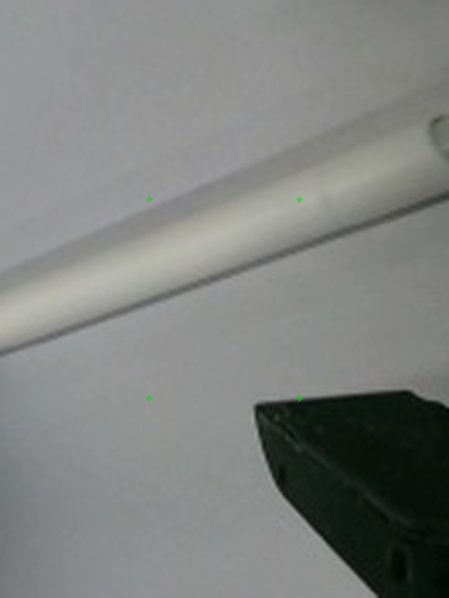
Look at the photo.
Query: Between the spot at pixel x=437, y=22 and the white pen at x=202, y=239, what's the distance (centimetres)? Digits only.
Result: 6
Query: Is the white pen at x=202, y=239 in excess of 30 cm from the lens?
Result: no
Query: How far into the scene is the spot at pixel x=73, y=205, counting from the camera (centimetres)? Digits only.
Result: 17
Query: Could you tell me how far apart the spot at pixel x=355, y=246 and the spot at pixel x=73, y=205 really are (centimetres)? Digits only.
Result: 7
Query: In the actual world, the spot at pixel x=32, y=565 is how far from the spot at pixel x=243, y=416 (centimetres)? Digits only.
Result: 8
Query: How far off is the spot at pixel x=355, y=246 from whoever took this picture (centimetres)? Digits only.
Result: 14
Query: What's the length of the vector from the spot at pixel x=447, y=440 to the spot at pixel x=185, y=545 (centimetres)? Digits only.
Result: 10
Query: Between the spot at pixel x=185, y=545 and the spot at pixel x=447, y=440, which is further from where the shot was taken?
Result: spot at pixel x=185, y=545
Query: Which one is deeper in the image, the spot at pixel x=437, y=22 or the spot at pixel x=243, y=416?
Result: spot at pixel x=243, y=416
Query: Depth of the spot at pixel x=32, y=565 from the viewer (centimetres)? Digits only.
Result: 20
